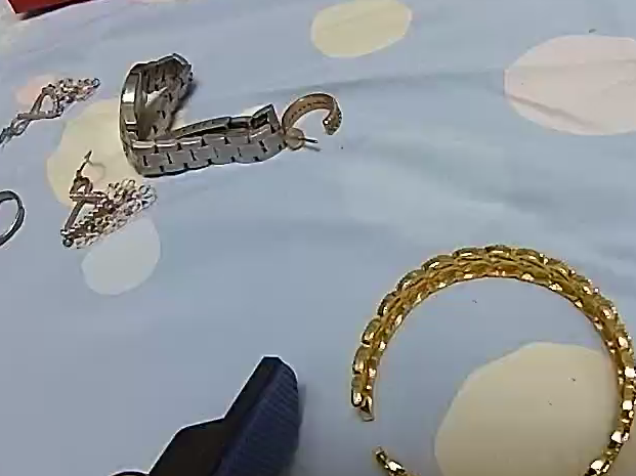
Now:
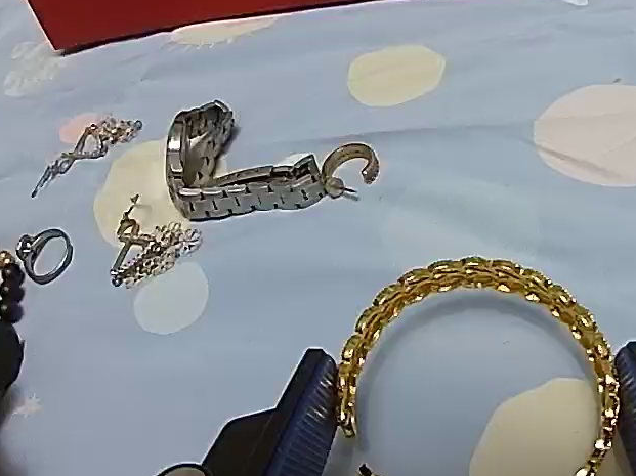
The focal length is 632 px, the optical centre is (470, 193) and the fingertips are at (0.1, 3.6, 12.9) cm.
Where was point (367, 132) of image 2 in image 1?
[330, 82]
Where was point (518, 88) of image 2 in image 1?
[488, 38]
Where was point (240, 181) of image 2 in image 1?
[195, 133]
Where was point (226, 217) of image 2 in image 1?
[182, 172]
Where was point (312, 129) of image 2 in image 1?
[273, 80]
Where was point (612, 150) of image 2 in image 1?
[587, 99]
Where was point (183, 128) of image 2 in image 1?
[139, 81]
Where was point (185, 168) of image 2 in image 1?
[139, 121]
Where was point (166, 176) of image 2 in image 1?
[120, 131]
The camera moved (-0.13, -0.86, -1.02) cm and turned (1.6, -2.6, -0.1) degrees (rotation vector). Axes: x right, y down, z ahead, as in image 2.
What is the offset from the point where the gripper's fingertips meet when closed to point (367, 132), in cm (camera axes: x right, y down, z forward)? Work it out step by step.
Match in image 1: (330, 82)
Lens distortion: small
Without the rotation = (330, 82) rotated by (-1.6, 2.6, 0.1) degrees = (361, 101)
Parallax in y = 101 - 132 = -31 px
Pixels from centre = 101 - 193 = -92 px
Depth = (focal length * move down - pixels from centre * move ahead) / parallax = (632 * (-0.86) - (-92) * (-1.02)) / (-31) = (-543.52 - 93.84) / (-31) = -637.36 / (-31) = 20.6 cm
Right of the camera = (x - centre x) * depth / focal length = (367 - 470) * 20.6 / 632 = -3.4 cm
Down from the camera = (y - centre y) * depth / focal length = (132 - 193) * 20.6 / 632 = -2.0 cm
Offset = (right, down, depth) - fingertips = (-3.4, -2.0, 20.6) - (0.1, 3.6, 12.9) = (-3.5, -5.6, 7.7) cm
If I closed now, would that point be between the fingertips? no
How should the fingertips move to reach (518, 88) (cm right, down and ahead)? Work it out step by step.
Match in image 1: (488, 38)
Lens distortion: small
Without the rotation = (488, 38) rotated by (-1.6, 2.6, 0.1) degrees = (517, 56)
Parallax in y = 56 - 88 = -32 px
Pixels from centre = 56 - 193 = -137 px
Depth = (focal length * move down - pixels from centre * move ahead) / parallax = (632 * (-0.86) - (-137) * (-1.02)) / (-32) = (-543.52 - 139.74) / (-32) = -683.26 / (-32) = 21.4 cm
Right of the camera = (x - centre x) * depth / focal length = (518 - 470) * 21.4 / 632 = 1.6 cm
Down from the camera = (y - centre y) * depth / focal length = (88 - 193) * 21.4 / 632 = -3.6 cm
Offset = (right, down, depth) - fingertips = (1.6, -3.6, 21.4) - (0.1, 3.6, 12.9) = (1.5, -7.2, 8.5) cm
If I closed now, would that point be between the fingertips? no
